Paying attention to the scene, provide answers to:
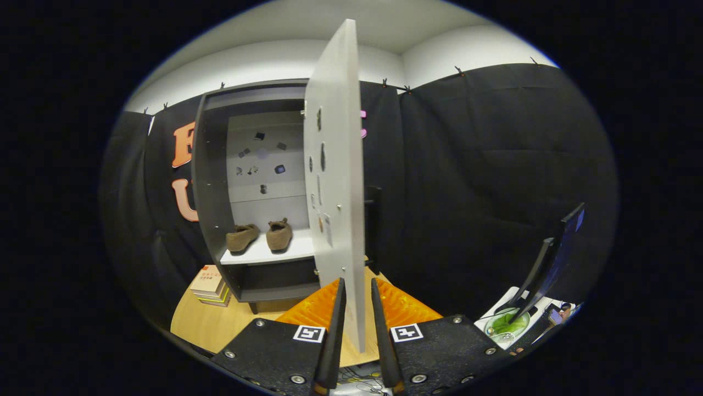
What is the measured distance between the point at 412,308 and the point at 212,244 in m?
0.565

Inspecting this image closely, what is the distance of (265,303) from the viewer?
59.0 centimetres

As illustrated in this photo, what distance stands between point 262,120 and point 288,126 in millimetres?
127

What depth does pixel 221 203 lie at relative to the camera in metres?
0.530

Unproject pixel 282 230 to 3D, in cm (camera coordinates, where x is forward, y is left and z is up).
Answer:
(52.8, 23.4, -9.2)

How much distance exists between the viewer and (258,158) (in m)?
0.661

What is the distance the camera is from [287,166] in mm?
717

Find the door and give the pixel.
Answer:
[335,181]

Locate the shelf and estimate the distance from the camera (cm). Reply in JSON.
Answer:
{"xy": [269, 253], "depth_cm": 49.8}

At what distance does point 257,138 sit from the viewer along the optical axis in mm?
642

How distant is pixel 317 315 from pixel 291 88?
47.8 cm

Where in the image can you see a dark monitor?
(552,258)

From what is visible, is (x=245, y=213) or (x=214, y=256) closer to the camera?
(x=214, y=256)

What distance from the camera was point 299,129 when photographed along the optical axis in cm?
70.4

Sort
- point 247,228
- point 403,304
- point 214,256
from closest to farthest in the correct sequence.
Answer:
1. point 403,304
2. point 214,256
3. point 247,228

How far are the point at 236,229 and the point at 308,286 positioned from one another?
0.355m

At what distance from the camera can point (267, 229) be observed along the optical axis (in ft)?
2.362

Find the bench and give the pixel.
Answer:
(219, 324)

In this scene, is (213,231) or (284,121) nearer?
(213,231)

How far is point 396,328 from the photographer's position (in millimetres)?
62

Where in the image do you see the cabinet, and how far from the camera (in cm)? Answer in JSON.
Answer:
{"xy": [211, 181], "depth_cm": 45.4}

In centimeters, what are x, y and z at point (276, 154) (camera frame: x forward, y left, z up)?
(68.9, 34.1, 24.9)
